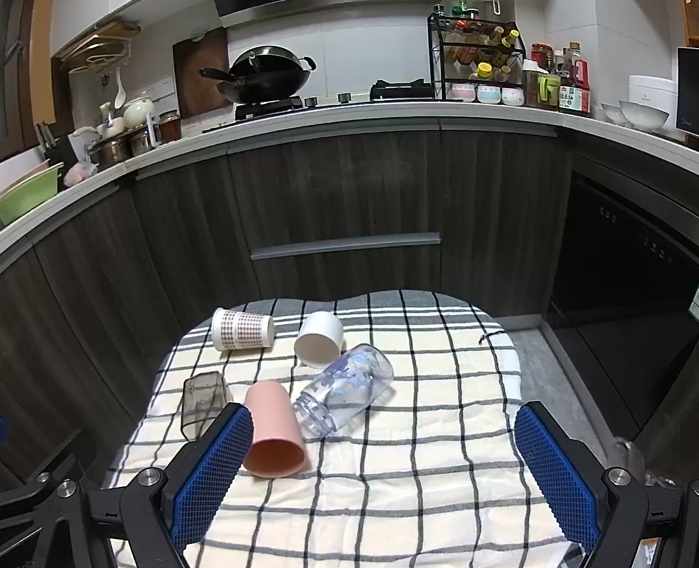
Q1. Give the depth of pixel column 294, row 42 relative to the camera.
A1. 1157mm

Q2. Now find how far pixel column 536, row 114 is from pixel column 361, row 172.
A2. 527mm

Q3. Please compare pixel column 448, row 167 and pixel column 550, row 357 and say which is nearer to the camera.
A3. pixel column 448, row 167

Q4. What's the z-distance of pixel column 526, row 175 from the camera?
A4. 862mm

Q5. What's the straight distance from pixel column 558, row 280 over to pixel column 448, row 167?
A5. 528mm

